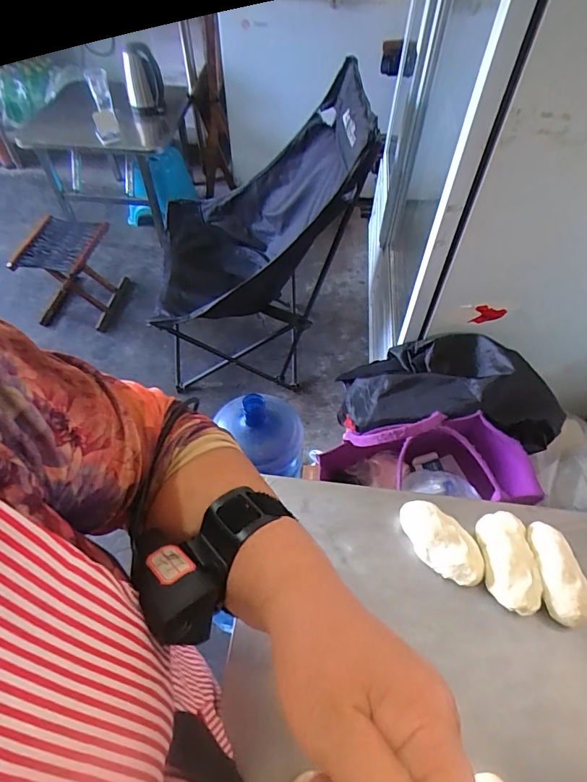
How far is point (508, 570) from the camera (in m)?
0.455
